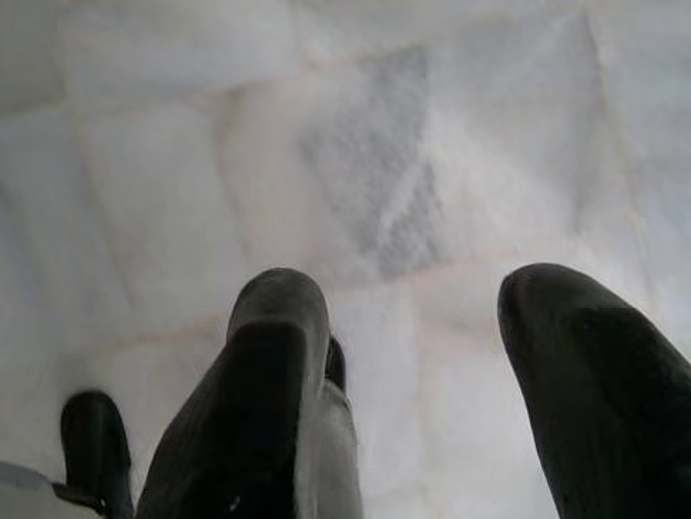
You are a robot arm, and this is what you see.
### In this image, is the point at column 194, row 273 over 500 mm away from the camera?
Yes

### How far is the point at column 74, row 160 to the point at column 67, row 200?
Roughly 46 mm

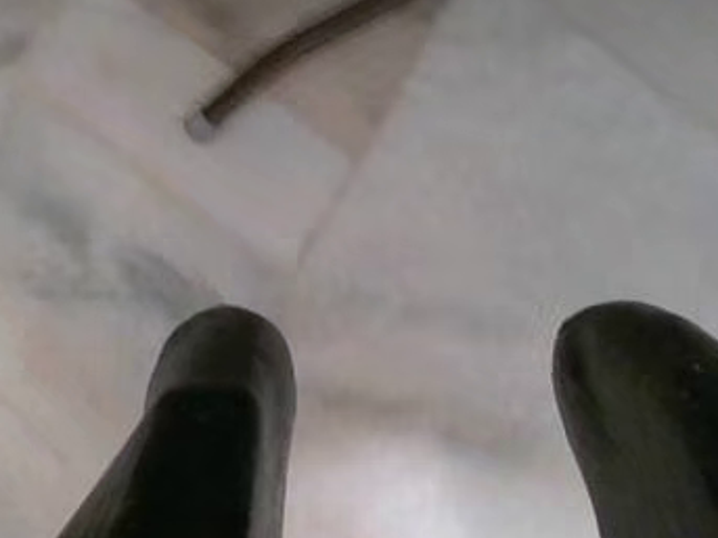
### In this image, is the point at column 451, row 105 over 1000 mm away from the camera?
No

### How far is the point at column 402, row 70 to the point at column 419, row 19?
Roughly 56 mm

